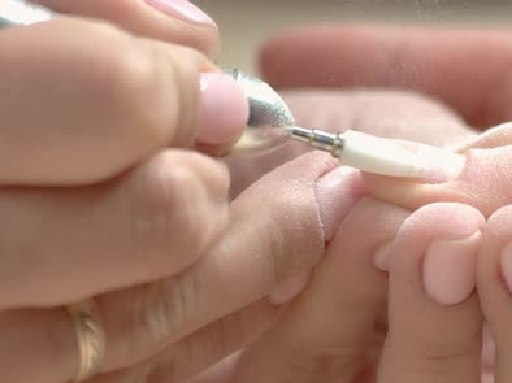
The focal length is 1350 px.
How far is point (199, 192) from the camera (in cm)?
20.6
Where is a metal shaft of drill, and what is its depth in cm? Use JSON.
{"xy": [320, 139], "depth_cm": 22.4}
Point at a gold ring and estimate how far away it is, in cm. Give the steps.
Location: (87, 339)
Edge pixels: (85, 301), (89, 377)
Size in pixels = √((89 − 85)² + (377 − 301)²) = 76 px
Physical size ≈ 1.2 cm
Distance from the camera = focal length × physical size / size in pixels = 1350 × 1.2 / 76 = 21.3 cm
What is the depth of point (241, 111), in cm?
20.8
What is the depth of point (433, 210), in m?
0.228
